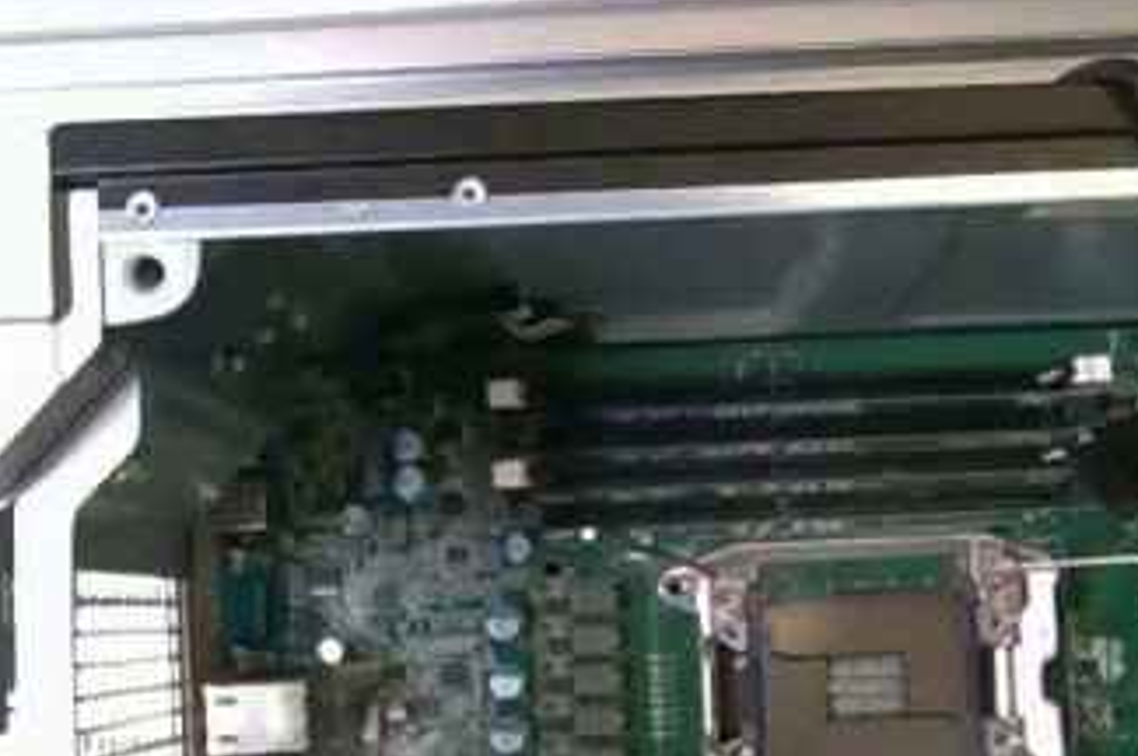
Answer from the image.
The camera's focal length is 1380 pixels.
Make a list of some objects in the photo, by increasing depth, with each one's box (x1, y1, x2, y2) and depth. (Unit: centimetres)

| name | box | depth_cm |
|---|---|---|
| black memory slot | [536, 396, 1113, 455] | 36.0 |
| black memory slot | [532, 438, 1068, 497] | 36.0 |
| black memory slot | [543, 472, 1075, 528] | 36.1 |
| black memory slot | [536, 364, 1103, 416] | 36.1 |

